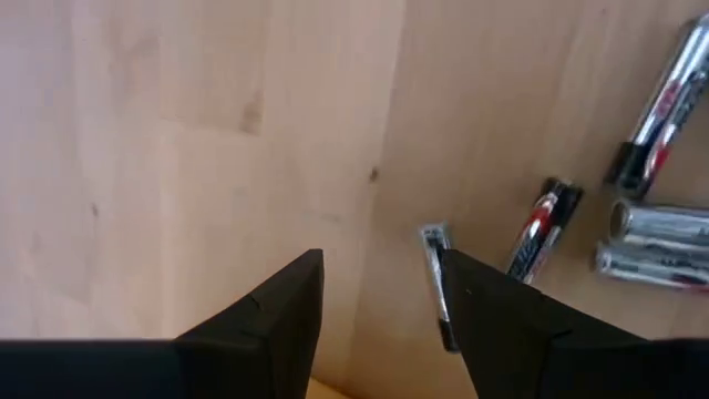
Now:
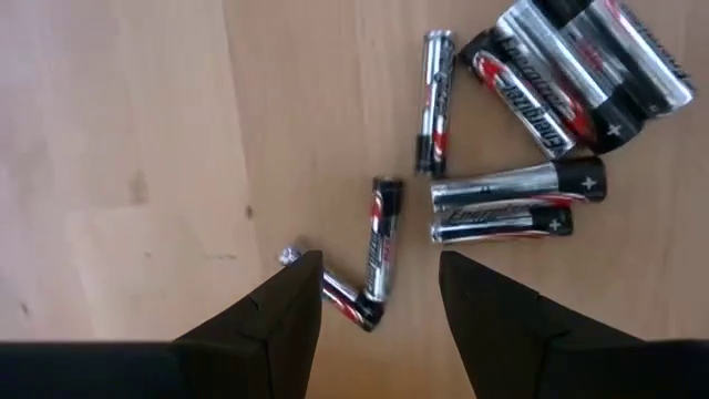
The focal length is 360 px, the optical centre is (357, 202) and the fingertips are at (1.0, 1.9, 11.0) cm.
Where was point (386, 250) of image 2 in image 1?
[538, 263]
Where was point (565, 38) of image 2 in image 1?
out of view
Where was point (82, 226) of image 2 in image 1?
[176, 140]
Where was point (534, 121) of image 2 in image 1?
out of view
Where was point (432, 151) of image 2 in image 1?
[644, 165]
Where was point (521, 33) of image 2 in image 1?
out of view
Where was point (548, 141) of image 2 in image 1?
out of view
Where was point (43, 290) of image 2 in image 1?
[118, 198]
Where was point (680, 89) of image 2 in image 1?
out of view
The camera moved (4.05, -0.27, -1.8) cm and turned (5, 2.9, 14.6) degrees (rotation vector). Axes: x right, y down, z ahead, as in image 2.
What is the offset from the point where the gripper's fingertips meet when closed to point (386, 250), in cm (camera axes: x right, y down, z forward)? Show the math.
Same point in image 1: (538, 263)
Lens distortion: small
With the camera's turn undone = (538, 263) rotated by (-5, -2.9, -14.6) degrees = (531, 248)
Disparity in x = 531 - 386 = 145 px
Pixels from centre = 531 - 357 = 174 px
Depth = (focal length × move right - pixels from centre × move ahead) / disparity = (360 × 4.05 - 174 × (-1.8)) / 145 = (1458 - (-313.2)) / 145 = 1771.2 / 145 = 12.2 cm
Right of the camera = (x - centre x) × depth / focal length = (386 - 357) × 12.2 / 360 = 1.0 cm
Down from the camera = (y - centre y) × depth / focal length = (250 - 202) × 12.2 / 360 = 1.6 cm
Offset = (right, down, depth) - fingertips = (1.0, 1.6, 12.2) - (1.0, 1.9, 11.0) = (0.0, -0.3, 1.2) cm
Would closing now pinch that exact spot? maybe
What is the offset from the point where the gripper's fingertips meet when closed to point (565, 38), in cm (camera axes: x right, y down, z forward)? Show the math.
Same point in image 1: out of view, so can't triangulate
Depth ≈ 9.5 cm
Right of the camera = (x - centre x) × depth / focal length = (565 - 357) × 9.5 / 360 = 5.5 cm
Down from the camera = (y - centre y) × depth / focal length = (38 - 202) × 9.5 / 360 = -4.3 cm
Offset = (right, down, depth) - fingertips = (5.5, -4.3, 9.5) - (1.0, 1.9, 11.0) = (4.5, -6.2, -1.5) cm
Would closing now pinch that exact spot? no
